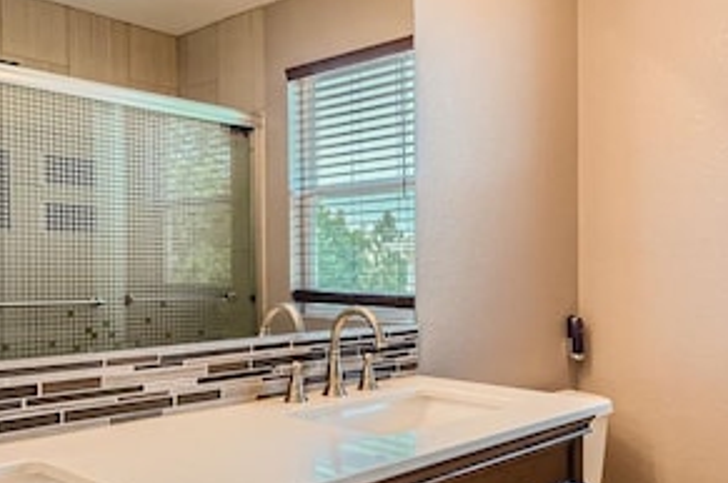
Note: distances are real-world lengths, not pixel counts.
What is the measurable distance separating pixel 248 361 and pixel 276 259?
0.24 meters

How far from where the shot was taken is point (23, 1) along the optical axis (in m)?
1.35

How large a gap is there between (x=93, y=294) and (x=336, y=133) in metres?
0.71

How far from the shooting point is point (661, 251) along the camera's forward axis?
7.42ft

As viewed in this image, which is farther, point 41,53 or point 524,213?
point 524,213

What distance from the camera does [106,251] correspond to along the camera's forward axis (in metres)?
1.41

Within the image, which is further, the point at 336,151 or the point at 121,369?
the point at 336,151

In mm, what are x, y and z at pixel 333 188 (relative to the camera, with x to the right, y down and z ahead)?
(-67, -125, 1808)

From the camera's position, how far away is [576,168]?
2474 mm

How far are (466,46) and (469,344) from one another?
845 mm

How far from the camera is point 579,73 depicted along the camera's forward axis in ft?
8.19

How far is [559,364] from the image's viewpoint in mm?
2406

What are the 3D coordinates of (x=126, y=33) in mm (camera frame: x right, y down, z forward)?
(-452, -397, 1479)

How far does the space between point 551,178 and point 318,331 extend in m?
1.04

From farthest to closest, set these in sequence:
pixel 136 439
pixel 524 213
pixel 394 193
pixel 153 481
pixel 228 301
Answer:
pixel 524 213
pixel 394 193
pixel 228 301
pixel 136 439
pixel 153 481

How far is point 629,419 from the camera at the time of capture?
2337 millimetres

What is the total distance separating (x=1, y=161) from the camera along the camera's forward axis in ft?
4.24

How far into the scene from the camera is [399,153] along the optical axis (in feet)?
6.31

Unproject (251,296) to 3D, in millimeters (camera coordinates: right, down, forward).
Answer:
(-241, 122, 1637)

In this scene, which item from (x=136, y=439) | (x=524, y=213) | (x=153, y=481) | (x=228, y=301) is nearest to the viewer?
(x=153, y=481)

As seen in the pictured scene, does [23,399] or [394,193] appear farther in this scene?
[394,193]

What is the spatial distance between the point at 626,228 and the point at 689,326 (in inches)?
14.5

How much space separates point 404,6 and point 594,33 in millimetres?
849
